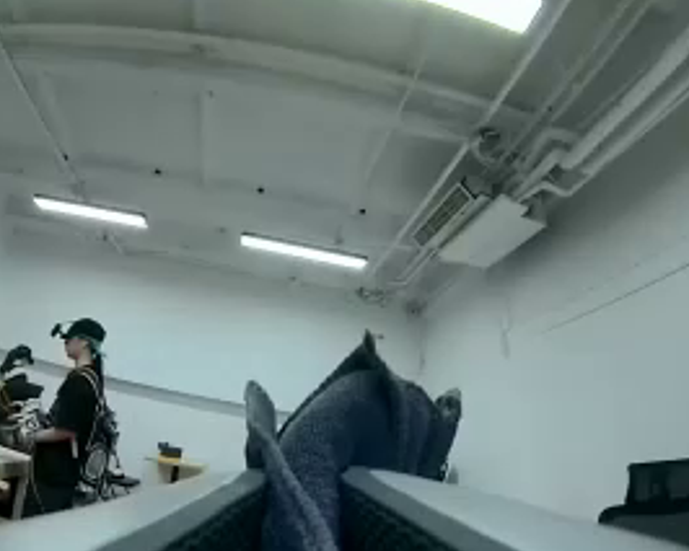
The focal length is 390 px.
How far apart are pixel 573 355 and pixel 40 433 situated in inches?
130.14

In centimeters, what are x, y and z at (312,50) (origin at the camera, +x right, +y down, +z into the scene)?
(-20.1, -157.0, 249.3)

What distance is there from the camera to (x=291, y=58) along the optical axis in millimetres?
2445

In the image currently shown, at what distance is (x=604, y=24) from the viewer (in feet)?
6.145

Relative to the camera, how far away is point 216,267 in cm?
498.7

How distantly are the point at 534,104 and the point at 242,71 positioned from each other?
2171 mm

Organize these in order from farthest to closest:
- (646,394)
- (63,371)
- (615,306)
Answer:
(63,371), (615,306), (646,394)

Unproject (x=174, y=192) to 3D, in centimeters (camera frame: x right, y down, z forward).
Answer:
(-181.8, -90.2, 391.8)

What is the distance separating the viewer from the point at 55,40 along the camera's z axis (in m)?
2.274

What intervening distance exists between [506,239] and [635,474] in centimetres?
228.8

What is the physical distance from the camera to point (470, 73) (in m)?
2.547

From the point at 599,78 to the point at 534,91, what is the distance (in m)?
0.466

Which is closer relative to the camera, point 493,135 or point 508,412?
point 493,135

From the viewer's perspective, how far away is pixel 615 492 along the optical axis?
1.962 meters

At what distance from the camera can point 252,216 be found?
168.32 inches

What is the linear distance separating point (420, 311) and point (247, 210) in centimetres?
279.0

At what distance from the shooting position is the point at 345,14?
2.227 m

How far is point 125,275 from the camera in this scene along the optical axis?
15.163 feet

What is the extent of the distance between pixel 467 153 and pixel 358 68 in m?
1.185

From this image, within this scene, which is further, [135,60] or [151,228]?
[151,228]

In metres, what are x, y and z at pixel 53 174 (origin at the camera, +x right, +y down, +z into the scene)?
(-3.267, -1.158, 3.643)

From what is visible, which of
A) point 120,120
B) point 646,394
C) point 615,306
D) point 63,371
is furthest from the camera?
point 63,371

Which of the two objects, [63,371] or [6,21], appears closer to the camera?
[6,21]
